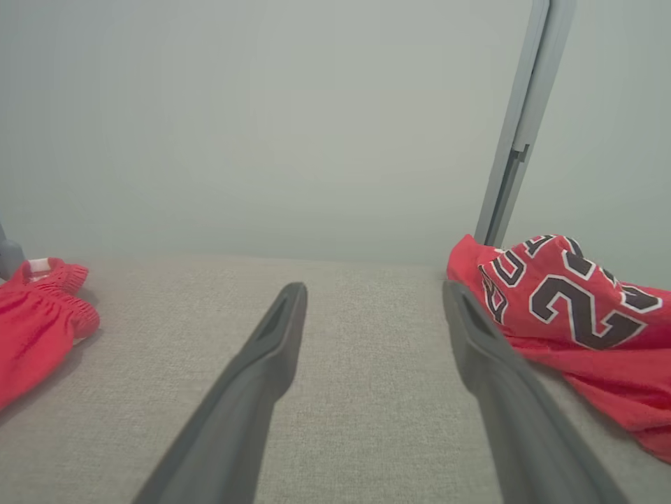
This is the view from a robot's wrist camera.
**Need depth of point (294, 50) from the camera. I need it in metres.**
Somewhere near 0.558 m.

**How far away from the viewer does point (310, 239) sit in metres?**
Point (310, 239) sits about 0.722 m away.

**What distance separates point (646, 134) from the camera in metres?**
I'd say 0.579 m.

**please estimate depth for point (636, 456)
I need it in metres.**
I'd estimate 0.202 m.

**Depth of point (201, 333) from the viewer in metres?**
It's about 0.311 m away.

